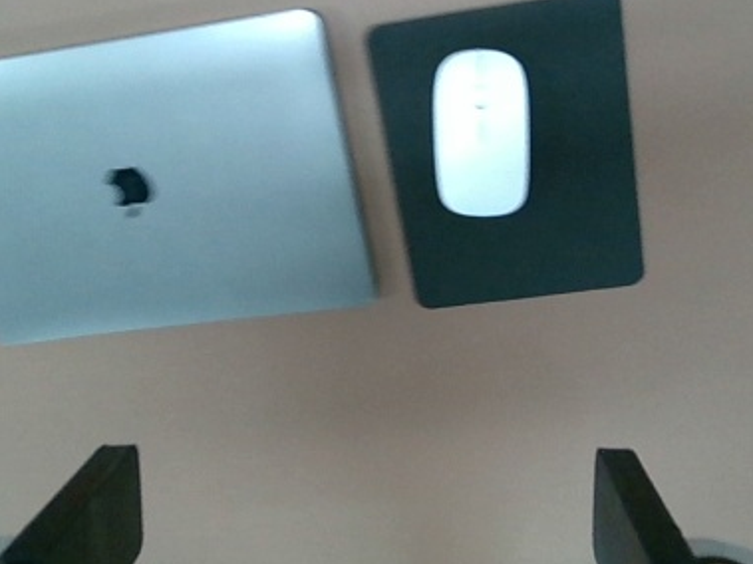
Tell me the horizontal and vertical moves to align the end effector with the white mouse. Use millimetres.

Right: 49 millimeters; up: 92 millimeters.

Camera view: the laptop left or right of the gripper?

Left.

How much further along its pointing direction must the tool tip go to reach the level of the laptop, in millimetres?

About 368 millimeters.

